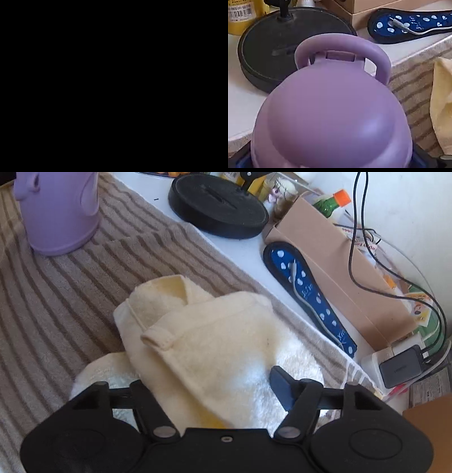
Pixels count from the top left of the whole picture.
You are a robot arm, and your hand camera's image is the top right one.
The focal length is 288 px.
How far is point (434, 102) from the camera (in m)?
0.321
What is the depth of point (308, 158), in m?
0.090
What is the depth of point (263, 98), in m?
0.340
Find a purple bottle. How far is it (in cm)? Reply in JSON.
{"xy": [329, 126], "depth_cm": 9.1}
